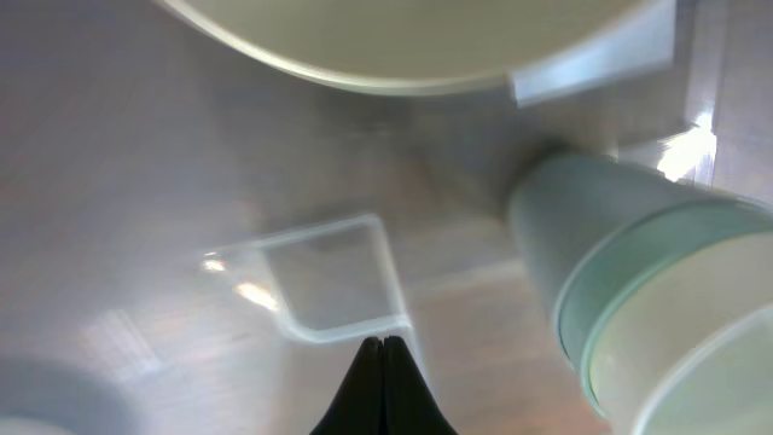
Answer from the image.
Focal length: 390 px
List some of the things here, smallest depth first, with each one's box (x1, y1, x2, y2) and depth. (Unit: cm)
1. clear plastic container: [589, 234, 773, 435]; 8.5 cm
2. stacked cups: [508, 153, 773, 435]; 9.5 cm
3. clear plastic container: [202, 214, 411, 343]; 22.8 cm

